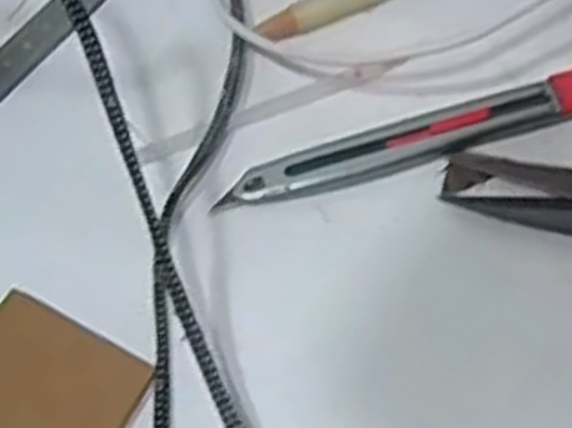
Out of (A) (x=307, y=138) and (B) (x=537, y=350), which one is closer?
(B) (x=537, y=350)

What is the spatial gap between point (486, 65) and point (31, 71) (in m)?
0.163

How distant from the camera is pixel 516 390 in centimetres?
30.7

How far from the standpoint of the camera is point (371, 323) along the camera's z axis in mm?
321

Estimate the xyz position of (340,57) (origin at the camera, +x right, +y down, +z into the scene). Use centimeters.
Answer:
(2.0, -5.7, 36.9)

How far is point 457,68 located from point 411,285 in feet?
0.287

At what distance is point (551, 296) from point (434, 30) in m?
0.112

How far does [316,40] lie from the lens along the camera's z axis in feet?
1.222

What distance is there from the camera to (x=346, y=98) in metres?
0.358

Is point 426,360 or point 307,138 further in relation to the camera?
point 307,138

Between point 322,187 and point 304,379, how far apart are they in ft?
0.216

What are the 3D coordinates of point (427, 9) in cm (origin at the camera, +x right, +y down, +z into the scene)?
(5.3, -7.7, 38.1)

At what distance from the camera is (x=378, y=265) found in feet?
1.082

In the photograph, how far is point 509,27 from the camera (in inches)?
14.78

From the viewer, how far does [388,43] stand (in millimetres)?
373

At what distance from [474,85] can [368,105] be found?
0.040 metres

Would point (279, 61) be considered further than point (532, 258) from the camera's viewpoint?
Yes

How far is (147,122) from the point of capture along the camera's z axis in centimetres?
35.7

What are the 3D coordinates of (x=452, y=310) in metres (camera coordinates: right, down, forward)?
(0.052, 0.030, 0.322)

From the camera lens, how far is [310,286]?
32.7cm

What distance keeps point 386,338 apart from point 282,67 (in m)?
0.107
